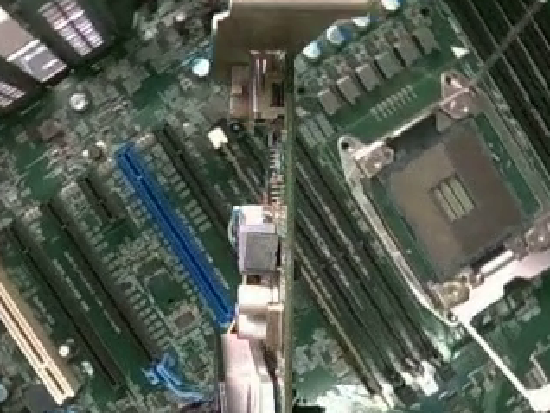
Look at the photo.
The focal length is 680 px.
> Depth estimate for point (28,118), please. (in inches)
About 11.9 inches
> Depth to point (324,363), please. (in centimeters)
About 31.9 centimeters
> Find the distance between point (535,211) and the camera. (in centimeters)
About 32.6 centimeters
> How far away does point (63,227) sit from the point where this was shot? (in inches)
About 11.7 inches
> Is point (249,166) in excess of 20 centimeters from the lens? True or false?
True
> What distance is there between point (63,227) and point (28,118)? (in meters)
About 0.053 meters
